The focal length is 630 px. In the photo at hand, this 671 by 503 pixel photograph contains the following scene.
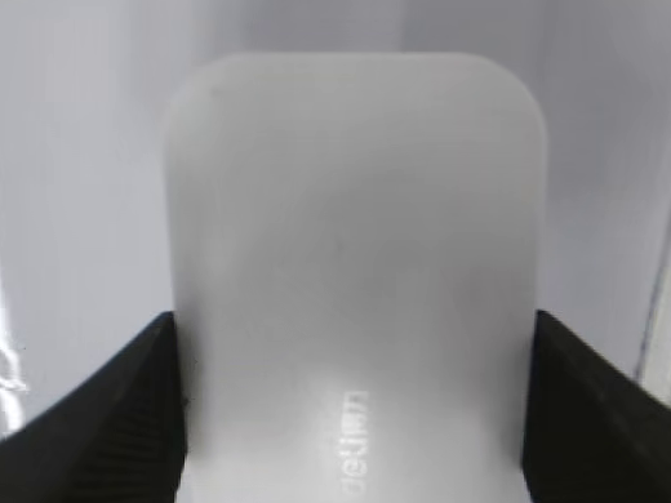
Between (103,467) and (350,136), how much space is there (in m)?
0.06

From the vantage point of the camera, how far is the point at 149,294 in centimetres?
21.2

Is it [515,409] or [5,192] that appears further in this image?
[5,192]

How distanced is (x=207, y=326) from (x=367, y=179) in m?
0.04

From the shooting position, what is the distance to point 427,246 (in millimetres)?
110

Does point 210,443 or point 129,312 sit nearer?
point 210,443

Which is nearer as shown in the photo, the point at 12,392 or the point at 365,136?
the point at 365,136

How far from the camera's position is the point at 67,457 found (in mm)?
76

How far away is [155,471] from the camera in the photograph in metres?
0.10

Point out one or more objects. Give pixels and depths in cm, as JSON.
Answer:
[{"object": "eraser", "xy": [354, 286], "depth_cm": 11.1}]

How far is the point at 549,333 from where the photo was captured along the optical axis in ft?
0.34

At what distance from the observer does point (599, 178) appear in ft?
0.63

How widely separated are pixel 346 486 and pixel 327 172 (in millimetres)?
59

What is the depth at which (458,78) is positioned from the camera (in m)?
0.10

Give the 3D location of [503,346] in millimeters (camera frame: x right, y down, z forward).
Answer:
(30, 17, 113)

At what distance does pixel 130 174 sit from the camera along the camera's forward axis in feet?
0.66

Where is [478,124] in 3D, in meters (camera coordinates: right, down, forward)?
(0.024, -0.021, 0.104)

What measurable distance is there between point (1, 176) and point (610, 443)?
191mm
